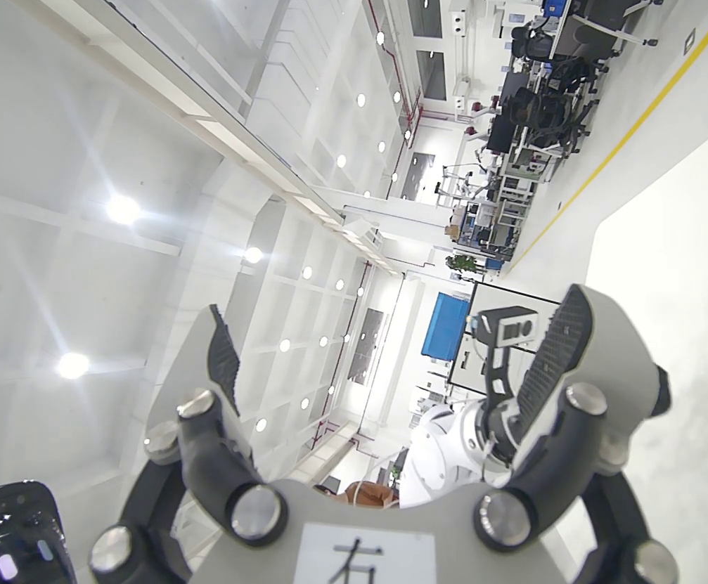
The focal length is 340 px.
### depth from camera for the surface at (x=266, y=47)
I'd estimate 390.5 centimeters.

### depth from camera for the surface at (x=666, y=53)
I'd estimate 207.7 centimeters.

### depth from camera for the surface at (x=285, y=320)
I'd estimate 542.4 centimeters.

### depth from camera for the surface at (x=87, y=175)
I'd estimate 286.1 centimeters.

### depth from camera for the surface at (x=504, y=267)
I'd estimate 586.7 centimeters.

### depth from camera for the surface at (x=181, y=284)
I'd estimate 377.3 centimeters.

